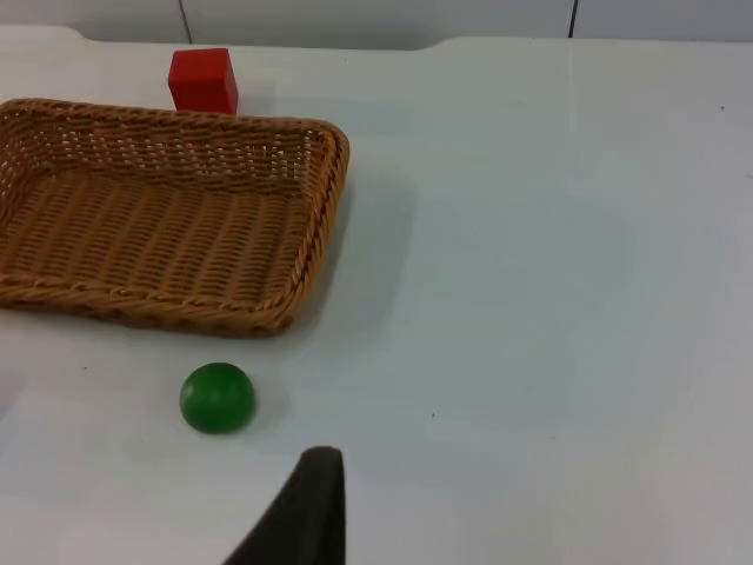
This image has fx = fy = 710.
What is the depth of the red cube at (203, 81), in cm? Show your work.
True size ~ 5.6 cm
Edge pixels: (168, 81), (234, 81)
Apparent size = 234 - 168 = 66 px
Distance from the camera = focal length * true size / apparent size = 710 * 5.6 / 66 = 60.2 cm
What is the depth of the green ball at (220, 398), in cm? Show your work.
True size ~ 4.3 cm
Edge pixels: (180, 398), (254, 398)
Apparent size = 254 - 180 = 74 px
Distance from the camera = focal length * true size / apparent size = 710 * 4.3 / 74 = 41.3 cm
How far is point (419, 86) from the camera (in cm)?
67.6
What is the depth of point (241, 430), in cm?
44.6
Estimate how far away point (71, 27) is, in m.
0.778
